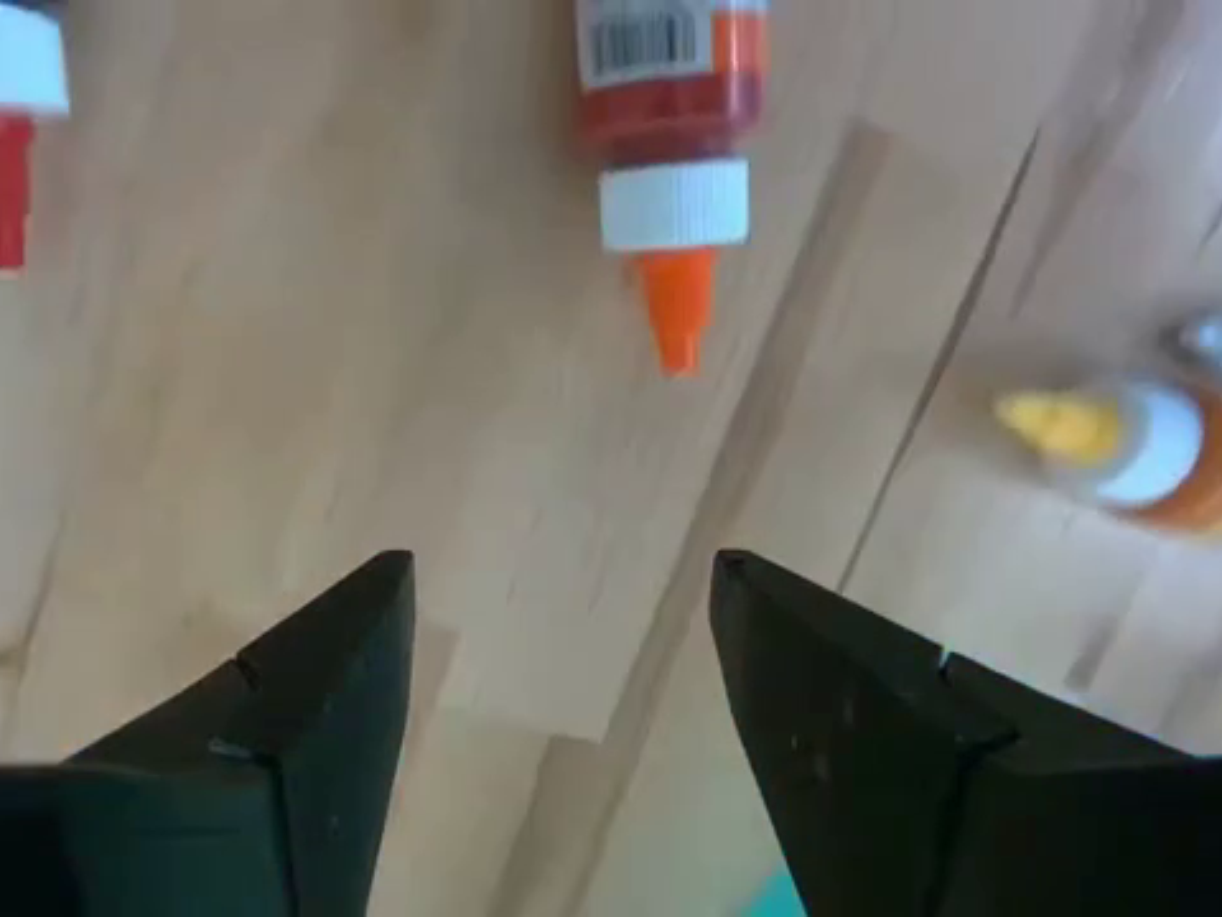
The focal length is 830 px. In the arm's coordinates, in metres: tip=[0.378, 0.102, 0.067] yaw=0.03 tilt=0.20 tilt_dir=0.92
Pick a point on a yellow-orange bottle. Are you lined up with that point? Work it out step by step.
Yellow-orange bottle: at (1154, 447)
Where the gripper would land: (506, 467)
Gap right in the image ≈ 0.138 m
Gap up in the image ≈ 0.007 m
Image right, in the arm's axes = (cos(yaw), sin(yaw)) = (cos(0.03), sin(0.03)) = (1.000, 0.030)
Image up, in the arm's axes = (-sin(yaw), cos(yaw)) = (-0.030, 1.000)
Move = gap right * image right + gap up * image up = 0.138 * (1.000, 0.030) + 0.007 * (-0.030, 1.000) = (0.138, 0.011) m
Target = tip + move = (0.378, 0.102) + (0.138, 0.011) = (0.516, 0.113) m
Length of the move = sqrt(0.138^2 + 0.011^2) = 0.138 m
Lined up (within 0.02 m)? 0.138 >= 0.02, so no
